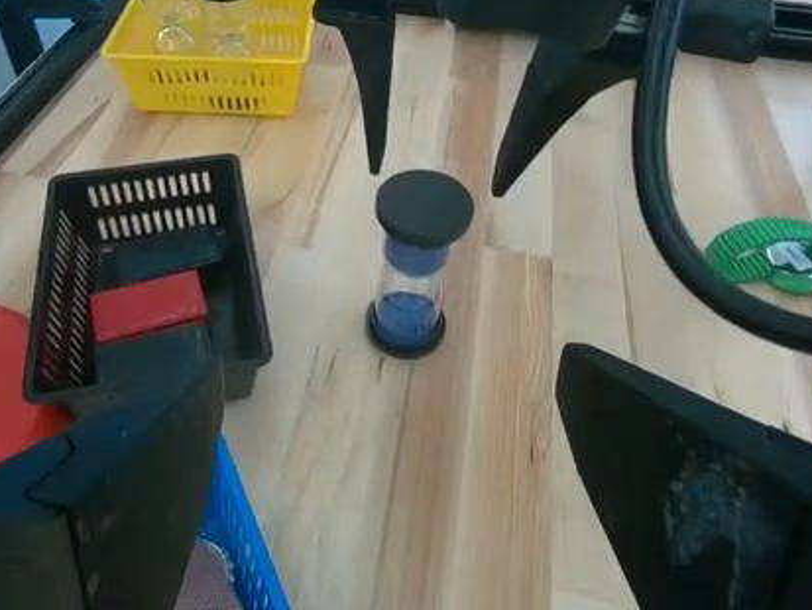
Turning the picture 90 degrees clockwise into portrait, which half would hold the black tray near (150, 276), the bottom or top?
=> Top.
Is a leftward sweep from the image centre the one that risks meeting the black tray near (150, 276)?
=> Yes.
